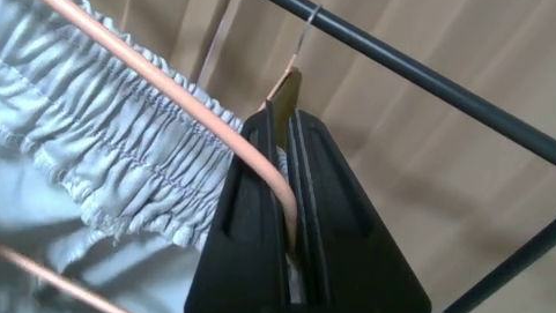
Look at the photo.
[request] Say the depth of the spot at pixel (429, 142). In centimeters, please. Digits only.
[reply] 74.8
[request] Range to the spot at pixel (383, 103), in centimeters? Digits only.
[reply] 74.2
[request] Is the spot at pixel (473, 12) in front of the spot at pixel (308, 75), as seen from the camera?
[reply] Yes
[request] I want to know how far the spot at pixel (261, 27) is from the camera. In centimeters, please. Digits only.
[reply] 70.9
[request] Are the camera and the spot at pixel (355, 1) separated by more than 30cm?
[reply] Yes
